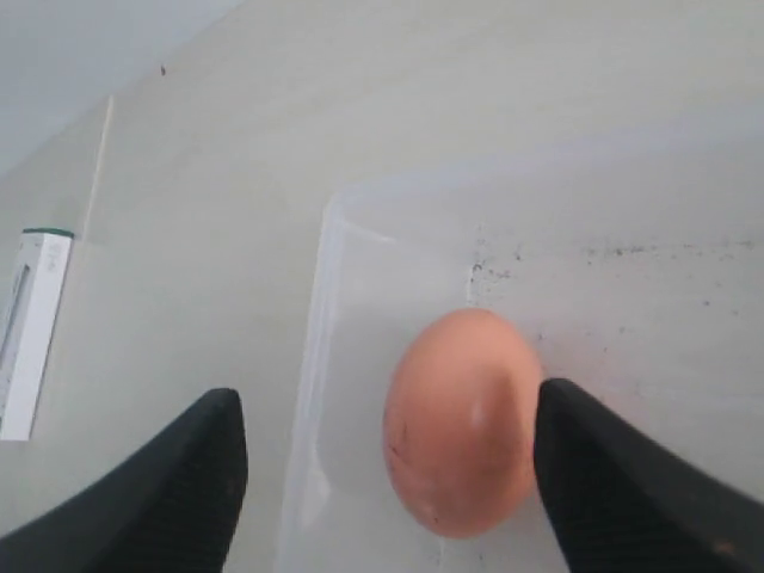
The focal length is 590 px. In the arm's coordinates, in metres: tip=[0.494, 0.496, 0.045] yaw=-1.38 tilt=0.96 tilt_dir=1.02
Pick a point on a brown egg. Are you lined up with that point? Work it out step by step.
Brown egg: pixel (462, 399)
Spot straight below the gripper: (459, 428)
Offset right in the image ~ -0.001 m
Offset up in the image ~ 0.007 m
Image right, in the arm's axes = (cos(yaw), sin(yaw)) = (cos(-1.38), sin(-1.38)) = (0.190, -0.982)
Image up, in the arm's axes = (-sin(yaw), cos(yaw)) = (0.982, 0.190)
Move = offset right * image right + offset up * image up = -0.001 * (0.190, -0.982) + 0.007 * (0.982, 0.190) = (0.007, 0.002) m
Goal = tip + move = (0.494, 0.496) + (0.007, 0.002) = (0.501, 0.498) m
Distance to move = sqrt(0.007**2 + 0.002**2) = 0.007 m
Lined up (within 0.02 m)? 0.007 < 0.02, so yes
